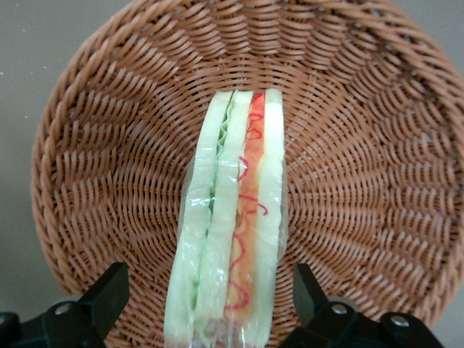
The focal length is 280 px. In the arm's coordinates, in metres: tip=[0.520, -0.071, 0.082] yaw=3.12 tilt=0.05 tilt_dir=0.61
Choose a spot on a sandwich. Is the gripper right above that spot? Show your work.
Sandwich: at (232, 217)
Going straight down, the gripper lands at: (213, 267)
Gap right in the picture ≈ 0.011 m
Gap up in the picture ≈ 0.036 m
Picture right, in the arm's axes = (cos(yaw), sin(yaw)) = (cos(3.12), sin(3.12)) = (-1.000, 0.022)
Picture up, in the arm's axes = (-sin(yaw), cos(yaw)) = (-0.022, -1.000)
Move = gap right · picture right + gap up · picture up = 0.011 · (-1.000, 0.022) + 0.036 · (-0.022, -1.000) = (-0.012, -0.036) m
Target = tip + move = (0.520, -0.071) + (-0.012, -0.036) = (0.508, -0.107) m
Distance to move = √((-0.012)² + (-0.036)²) = 0.038 m
Lined up (within 0.02 m)? 0.038 ≥ 0.02, so no
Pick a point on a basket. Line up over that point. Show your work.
Basket: at (109, 145)
Going straight down, the gripper lands at: (213, 267)
Gap right in the picture ≈ -0.085 m
Gap up in the picture ≈ 0.066 m
Picture right, in the arm's axes = (cos(yaw), sin(yaw)) = (cos(3.12), sin(3.12)) = (-1.000, 0.022)
Picture up, in the arm's axes = (-sin(yaw), cos(yaw)) = (-0.022, -1.000)
Move = gap right · picture right + gap up · picture up = -0.085 · (-1.000, 0.022) + 0.066 · (-0.022, -1.000) = (0.084, -0.068) m
Target = tip + move = (0.520, -0.071) + (0.084, -0.068) = (0.604, -0.139) m
Distance to move = √(0.084² + (-0.068)²) = 0.108 m
Already lined up (within 0.02 m)? 0.108 ≥ 0.02, so no
